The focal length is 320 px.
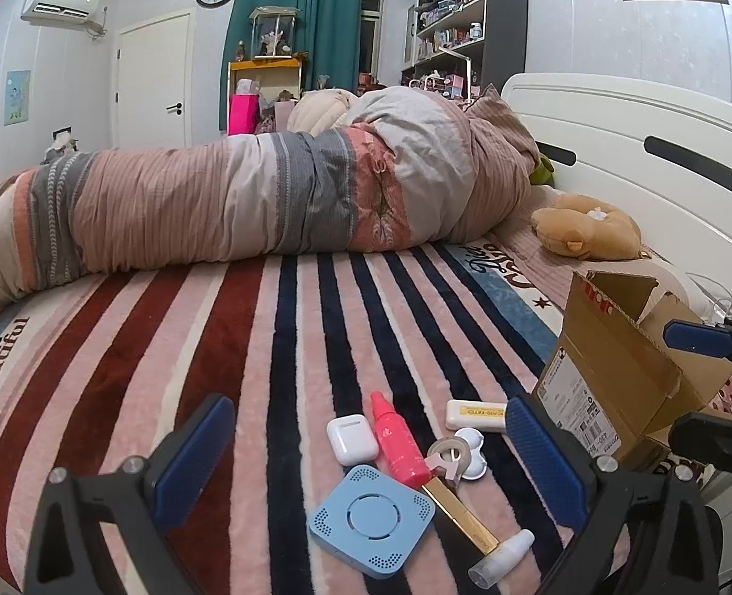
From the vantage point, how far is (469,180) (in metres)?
0.592

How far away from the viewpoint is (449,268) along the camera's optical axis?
0.644m

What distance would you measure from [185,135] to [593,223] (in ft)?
10.317

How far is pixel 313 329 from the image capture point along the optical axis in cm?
44.6

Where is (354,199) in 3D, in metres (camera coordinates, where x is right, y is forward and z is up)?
(-0.022, 0.597, 0.187)

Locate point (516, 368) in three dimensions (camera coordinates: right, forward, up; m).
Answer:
(0.204, 0.396, -0.095)

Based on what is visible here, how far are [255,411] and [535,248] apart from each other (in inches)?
25.01

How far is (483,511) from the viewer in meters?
0.226

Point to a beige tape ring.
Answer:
(448, 453)

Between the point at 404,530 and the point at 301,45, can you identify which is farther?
the point at 301,45

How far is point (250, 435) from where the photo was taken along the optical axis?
284 millimetres

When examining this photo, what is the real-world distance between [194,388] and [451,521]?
0.301m

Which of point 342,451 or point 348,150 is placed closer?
point 342,451

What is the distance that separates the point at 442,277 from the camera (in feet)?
2.010

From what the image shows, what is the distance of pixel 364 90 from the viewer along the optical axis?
2410 mm

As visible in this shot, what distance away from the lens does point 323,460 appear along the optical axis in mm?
271

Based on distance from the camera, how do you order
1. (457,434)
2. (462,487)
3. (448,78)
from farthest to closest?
(448,78)
(457,434)
(462,487)

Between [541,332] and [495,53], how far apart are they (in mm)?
1464
